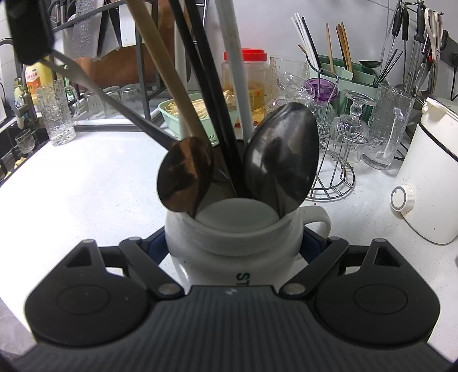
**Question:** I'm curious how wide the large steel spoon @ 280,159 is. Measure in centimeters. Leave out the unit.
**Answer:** 2.9

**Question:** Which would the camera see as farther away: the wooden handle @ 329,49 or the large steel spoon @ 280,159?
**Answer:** wooden handle

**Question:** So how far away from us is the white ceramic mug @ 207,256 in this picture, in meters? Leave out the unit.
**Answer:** 0.084

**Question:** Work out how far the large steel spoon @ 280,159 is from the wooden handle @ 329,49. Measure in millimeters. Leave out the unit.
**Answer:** 422

